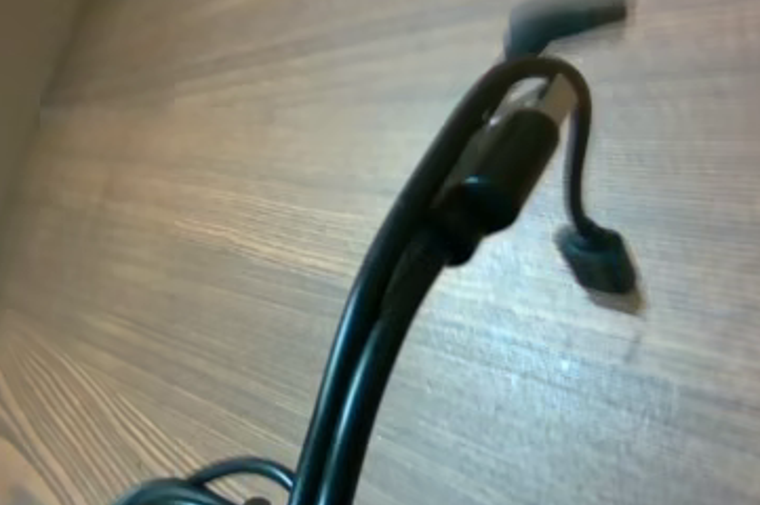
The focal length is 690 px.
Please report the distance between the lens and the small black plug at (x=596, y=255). 25.6cm
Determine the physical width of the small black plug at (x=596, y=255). 2.3cm
